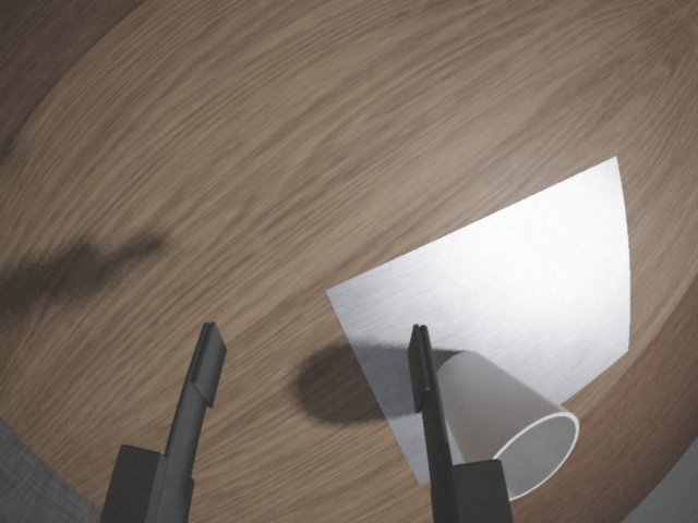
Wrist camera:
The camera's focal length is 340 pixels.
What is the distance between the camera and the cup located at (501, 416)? About 7.2 inches
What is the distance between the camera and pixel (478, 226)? About 9.8 inches
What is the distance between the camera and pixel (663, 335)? About 53.5 inches
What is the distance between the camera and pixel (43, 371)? About 8.4 inches
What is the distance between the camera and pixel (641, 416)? About 60.4 inches
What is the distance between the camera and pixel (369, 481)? About 11.7 inches
